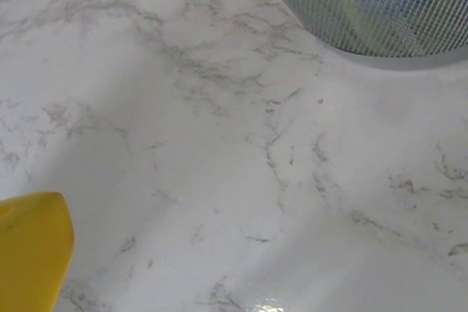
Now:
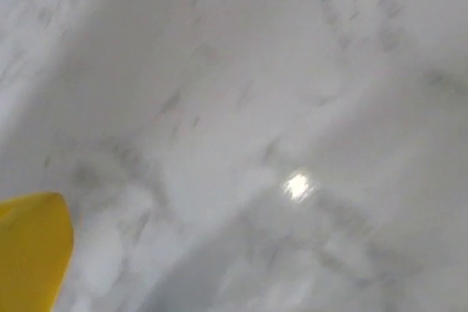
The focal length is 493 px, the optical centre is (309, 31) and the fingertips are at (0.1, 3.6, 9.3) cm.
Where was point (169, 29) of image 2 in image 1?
[129, 173]
